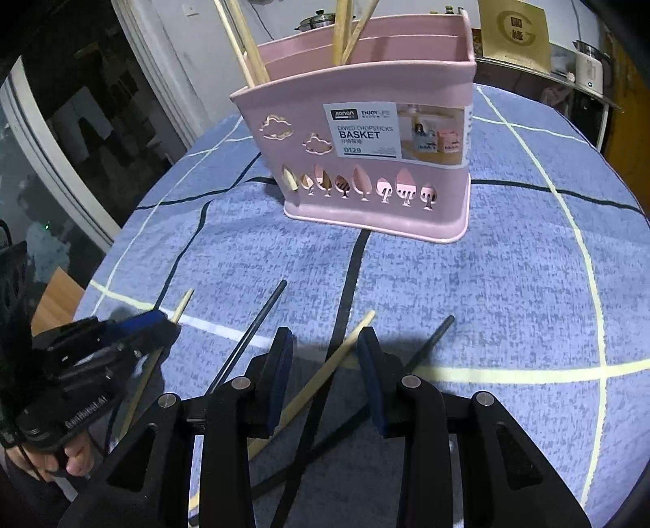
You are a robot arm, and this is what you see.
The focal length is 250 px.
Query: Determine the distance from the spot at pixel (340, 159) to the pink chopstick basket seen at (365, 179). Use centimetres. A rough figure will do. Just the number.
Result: 2
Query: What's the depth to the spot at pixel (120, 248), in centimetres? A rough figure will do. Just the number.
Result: 29
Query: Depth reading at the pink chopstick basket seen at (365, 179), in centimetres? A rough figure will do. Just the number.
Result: 14
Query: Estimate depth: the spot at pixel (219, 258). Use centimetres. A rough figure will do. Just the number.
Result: 19
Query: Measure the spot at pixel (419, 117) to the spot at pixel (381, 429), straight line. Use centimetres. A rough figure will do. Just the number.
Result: 13
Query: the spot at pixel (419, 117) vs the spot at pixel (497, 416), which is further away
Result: spot at pixel (419, 117)
